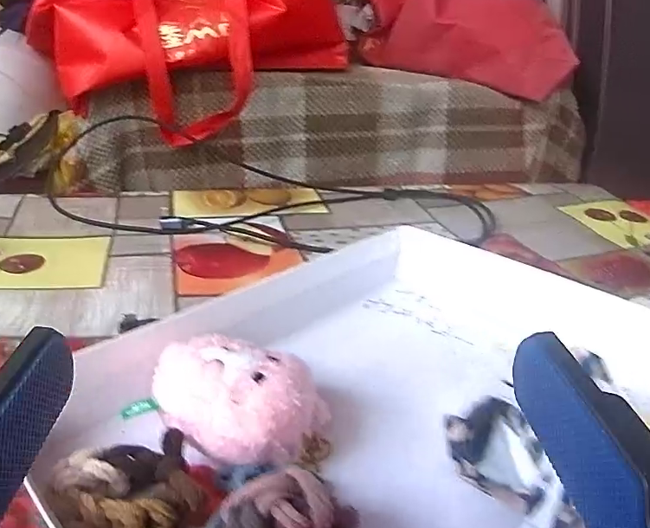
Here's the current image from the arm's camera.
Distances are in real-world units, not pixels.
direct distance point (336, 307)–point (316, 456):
0.132 m
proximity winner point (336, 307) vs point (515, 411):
Point (515, 411)
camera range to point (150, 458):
0.194 m
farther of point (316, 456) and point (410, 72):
Point (410, 72)
